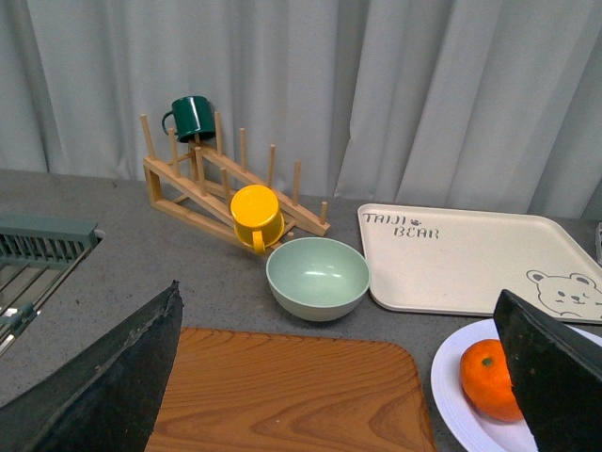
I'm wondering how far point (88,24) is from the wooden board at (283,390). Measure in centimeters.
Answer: I get 67.3 centimeters.
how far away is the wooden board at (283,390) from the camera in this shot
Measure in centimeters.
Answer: Estimated at 39.3 centimeters.
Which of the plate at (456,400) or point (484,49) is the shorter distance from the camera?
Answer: The closer one is the plate at (456,400).
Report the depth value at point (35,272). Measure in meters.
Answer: That's 0.631 meters.
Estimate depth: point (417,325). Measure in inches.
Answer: Roughly 19.5 inches from the viewpoint.
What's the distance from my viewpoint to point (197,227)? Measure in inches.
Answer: I'd say 26.0 inches.
